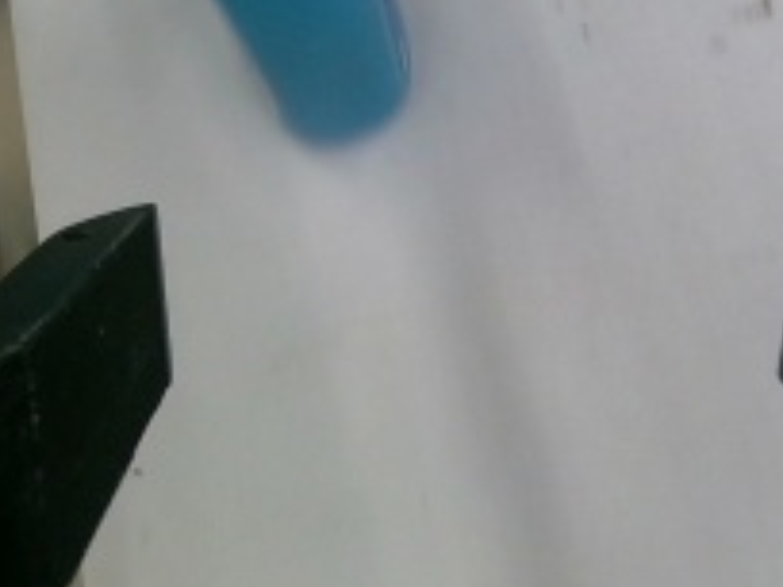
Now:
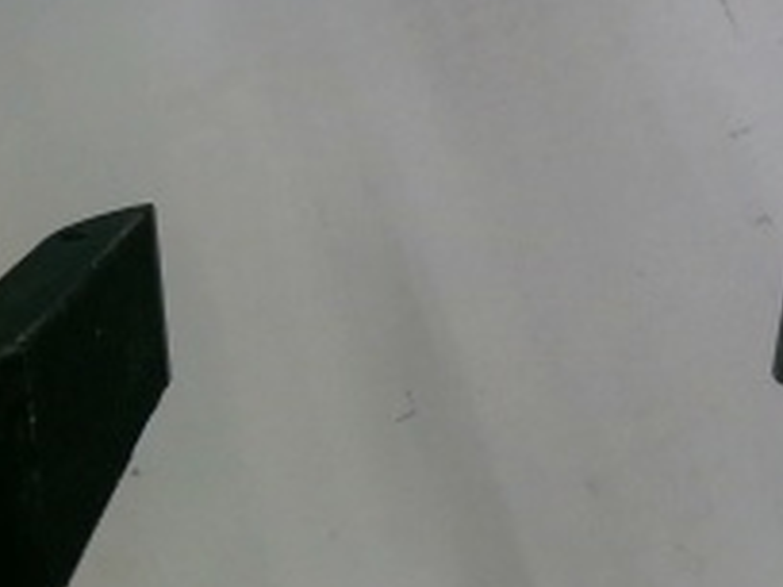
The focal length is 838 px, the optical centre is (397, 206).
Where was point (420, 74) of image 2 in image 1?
[538, 347]
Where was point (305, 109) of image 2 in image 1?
[414, 375]
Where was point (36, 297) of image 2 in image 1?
on the gripper
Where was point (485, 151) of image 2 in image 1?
[603, 441]
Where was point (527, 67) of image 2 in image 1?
[655, 347]
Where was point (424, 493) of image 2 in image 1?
out of view
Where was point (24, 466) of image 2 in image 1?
on the gripper
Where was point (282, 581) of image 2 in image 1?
out of view
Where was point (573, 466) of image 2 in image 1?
out of view
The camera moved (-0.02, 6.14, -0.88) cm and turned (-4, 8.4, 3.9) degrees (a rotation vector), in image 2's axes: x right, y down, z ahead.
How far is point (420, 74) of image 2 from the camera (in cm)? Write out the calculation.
Match in image 1: (538, 347)
Lens distortion: small
Without the rotation = (538, 347) rotated by (4, -8.4, -3.9) degrees = (420, 280)
Parallax in y = 280 - 74 = 206 px
Pixels from centre = 280 - 206 = 74 px
Depth = (focal length * move down - pixels from centre * move ahead) / parallax = (838 * 6.14 - 74 * (-0.88)) / 206 = (5145.32 - (-65.12)) / 206 = 5210.44 / 206 = 25.3 cm
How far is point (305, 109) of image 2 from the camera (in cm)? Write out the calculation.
Match in image 1: (414, 375)
Lens distortion: small
Without the rotation = (414, 375) rotated by (4, -8.4, -3.9) degrees = (301, 318)
Parallax in y = 318 - 109 = 209 px
Pixels from centre = 318 - 206 = 112 px
Depth = (focal length * move down - pixels from centre * move ahead) / parallax = (838 * 6.14 - 112 * (-0.88)) / 209 = (5145.32 - (-98.56)) / 209 = 5243.88 / 209 = 25.1 cm
